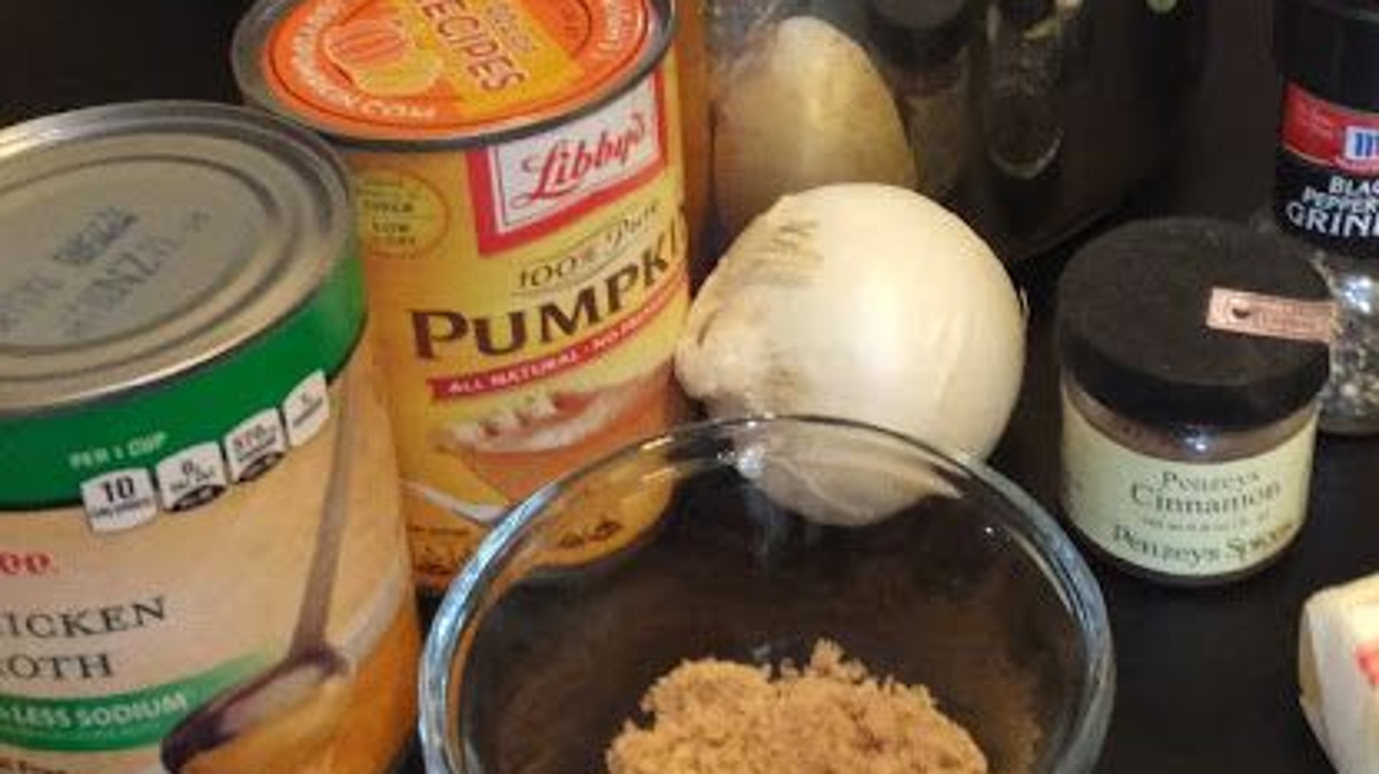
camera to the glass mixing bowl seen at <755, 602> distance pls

60.2 centimetres

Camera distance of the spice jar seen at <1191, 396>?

58.3 centimetres

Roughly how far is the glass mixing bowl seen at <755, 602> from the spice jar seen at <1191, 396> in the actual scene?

9.5 centimetres

